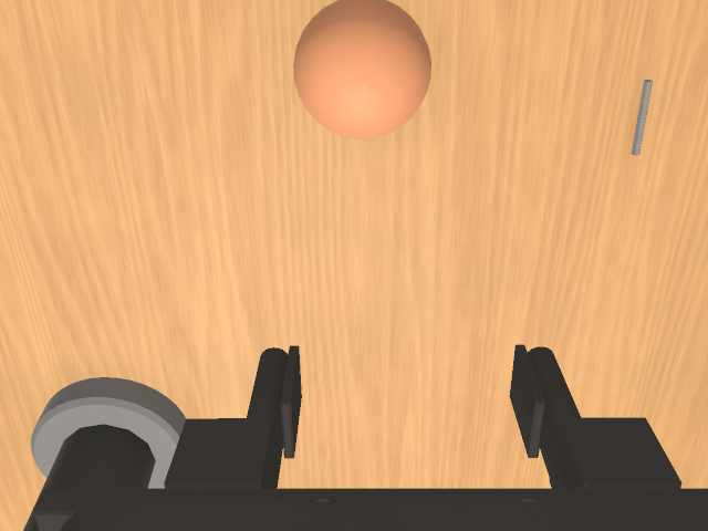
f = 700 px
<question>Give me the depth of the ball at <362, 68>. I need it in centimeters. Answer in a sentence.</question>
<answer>The ball at <362, 68> appears at a camera distance of 26.2 cm.</answer>
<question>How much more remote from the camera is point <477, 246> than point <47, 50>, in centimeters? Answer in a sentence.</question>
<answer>Subtracting the depth of point <47, 50> from that of point <477, 246> gives 5.6 cm.</answer>
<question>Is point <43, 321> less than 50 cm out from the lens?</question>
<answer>Yes</answer>
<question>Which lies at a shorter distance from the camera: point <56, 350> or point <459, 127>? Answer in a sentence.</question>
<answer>Between point <56, 350> and point <459, 127>, the one more in the foreground is point <459, 127>.</answer>
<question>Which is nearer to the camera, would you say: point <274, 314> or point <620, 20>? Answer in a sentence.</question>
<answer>Between point <274, 314> and point <620, 20>, the lens is nearest to point <620, 20>.</answer>
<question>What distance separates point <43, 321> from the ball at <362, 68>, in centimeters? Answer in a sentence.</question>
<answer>A straight line from point <43, 321> to the ball at <362, 68> would be 23.6 cm long.</answer>
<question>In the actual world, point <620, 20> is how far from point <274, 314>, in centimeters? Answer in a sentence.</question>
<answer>The actual distance between point <620, 20> and point <274, 314> is close to 22.4 cm.</answer>
